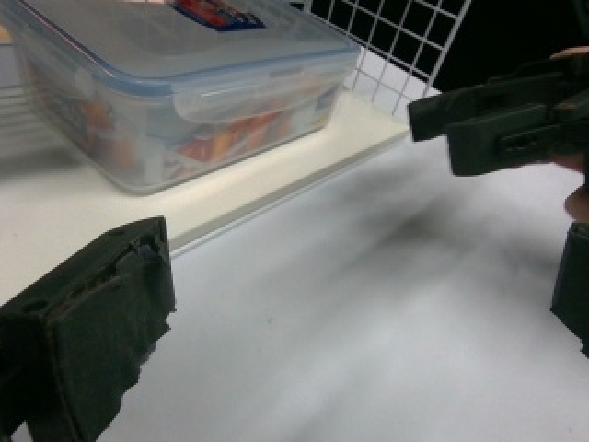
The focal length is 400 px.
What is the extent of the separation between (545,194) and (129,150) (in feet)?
1.234

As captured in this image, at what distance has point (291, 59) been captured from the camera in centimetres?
23.5

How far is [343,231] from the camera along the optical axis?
262mm

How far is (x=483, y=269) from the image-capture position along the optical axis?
267mm

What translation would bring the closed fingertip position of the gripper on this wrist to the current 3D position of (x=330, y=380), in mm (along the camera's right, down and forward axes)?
(-2, 65, 69)

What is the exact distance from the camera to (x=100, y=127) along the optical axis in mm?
203

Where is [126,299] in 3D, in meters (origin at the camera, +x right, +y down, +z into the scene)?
(-0.029, 0.014, 0.073)

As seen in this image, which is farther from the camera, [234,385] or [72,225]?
[72,225]

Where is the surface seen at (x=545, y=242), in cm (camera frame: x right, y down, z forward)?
(20.8, 1.8, 31.4)

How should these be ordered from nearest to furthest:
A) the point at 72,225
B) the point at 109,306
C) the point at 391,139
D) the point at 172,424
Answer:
1. the point at 109,306
2. the point at 172,424
3. the point at 72,225
4. the point at 391,139

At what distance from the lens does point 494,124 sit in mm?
161

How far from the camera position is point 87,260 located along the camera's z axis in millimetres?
72

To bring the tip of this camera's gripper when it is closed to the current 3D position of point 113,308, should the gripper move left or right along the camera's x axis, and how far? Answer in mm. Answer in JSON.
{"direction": "left", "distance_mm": 49}

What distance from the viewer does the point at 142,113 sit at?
0.184 metres

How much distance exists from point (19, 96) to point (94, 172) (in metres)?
0.086

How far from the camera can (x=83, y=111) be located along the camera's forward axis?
0.206 m

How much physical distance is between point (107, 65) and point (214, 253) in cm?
10.2

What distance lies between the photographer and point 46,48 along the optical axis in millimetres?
199

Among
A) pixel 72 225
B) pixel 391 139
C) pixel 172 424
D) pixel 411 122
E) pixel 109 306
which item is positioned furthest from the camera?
pixel 391 139

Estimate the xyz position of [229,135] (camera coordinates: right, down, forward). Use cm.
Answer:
(-3.7, -5.0, 23.6)

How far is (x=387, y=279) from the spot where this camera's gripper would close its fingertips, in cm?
13.4

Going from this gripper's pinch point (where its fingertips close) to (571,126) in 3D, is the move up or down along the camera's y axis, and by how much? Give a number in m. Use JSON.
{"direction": "up", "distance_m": 0.048}

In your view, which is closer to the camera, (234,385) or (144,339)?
(144,339)

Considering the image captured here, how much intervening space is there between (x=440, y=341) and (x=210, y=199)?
152mm

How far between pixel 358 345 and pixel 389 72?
1.385 ft
